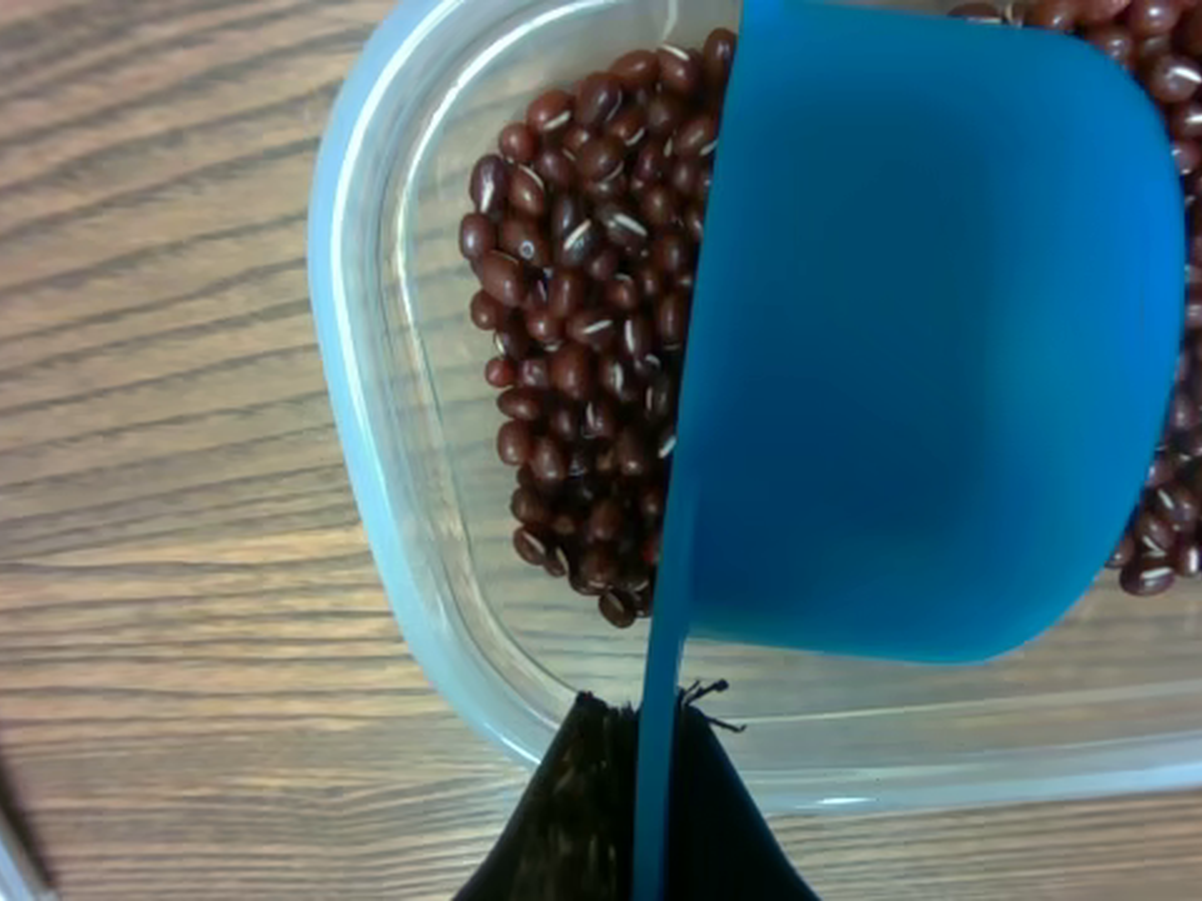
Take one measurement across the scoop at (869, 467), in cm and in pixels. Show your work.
Real size: about 5.6 cm
Endpoints: (677, 443), (1134, 502)
Apparent size = sqrt((1134 - 677)^2 + (502 - 443)^2) = 461 px
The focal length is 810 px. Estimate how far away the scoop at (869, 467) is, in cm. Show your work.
Depth = focal length * real size / apparent size = 810 * 5.6 / 461 = 9.8 cm
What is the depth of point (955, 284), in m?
0.096
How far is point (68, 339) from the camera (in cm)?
17.4
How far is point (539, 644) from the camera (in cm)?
19.3
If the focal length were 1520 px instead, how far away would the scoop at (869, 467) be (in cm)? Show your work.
Depth = focal length * real size / apparent size = 1520 * 5.6 / 461 = 18.5 cm
